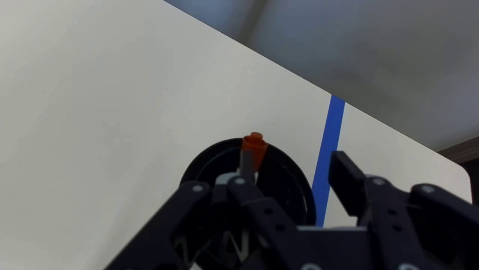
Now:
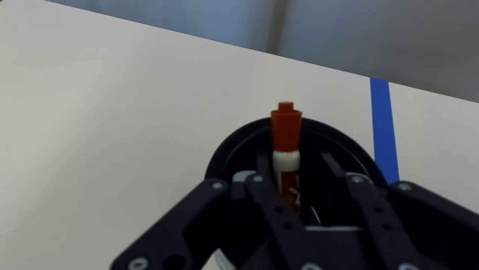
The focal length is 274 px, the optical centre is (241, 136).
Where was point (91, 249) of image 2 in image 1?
[58, 212]
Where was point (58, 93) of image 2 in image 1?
[32, 45]
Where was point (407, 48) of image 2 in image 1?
[375, 54]
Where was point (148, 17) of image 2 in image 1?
out of view
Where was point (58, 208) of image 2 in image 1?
[26, 170]
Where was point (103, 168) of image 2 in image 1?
[75, 137]
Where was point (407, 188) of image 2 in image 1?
on the gripper
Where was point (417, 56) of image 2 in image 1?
[380, 64]
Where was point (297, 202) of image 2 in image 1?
hidden
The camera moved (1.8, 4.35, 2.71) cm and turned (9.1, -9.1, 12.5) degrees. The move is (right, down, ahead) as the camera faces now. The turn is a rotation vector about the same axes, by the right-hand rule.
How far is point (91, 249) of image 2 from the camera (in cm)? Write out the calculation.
Same point in image 1: (58, 212)
Lens distortion: small
With the camera's turn undone = (58, 212) rotated by (-9.1, 9.1, -12.5) degrees = (130, 286)
Shift in x = 130 − 91 = 39 px
Pixels from centre = 130 − 241 = -111 px
Depth = (focal length × move right − pixels from centre × move ahead) / shift = (274 × 1.8 − (-111) × 2.71) / 39 = (493.2 − (-300.81)) / 39 = 794.01 / 39 = 20.4 cm
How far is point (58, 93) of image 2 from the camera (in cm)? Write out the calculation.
Same point in image 1: (32, 45)
Lens distortion: small
With the camera's turn undone = (32, 45) rotated by (-9.1, 9.1, -12.5) degrees = (90, 134)
Shift in y = 134 − 93 = 41 px
Pixels from centre = 134 − 136 = -2 px
Depth = (focal length × move down − pixels from centre × move ahead) / shift = (274 × 4.35 − (-2) × 2.71) / 41 = (1191.9 − (-5.42)) / 41 = 1197.32 / 41 = 29.2 cm
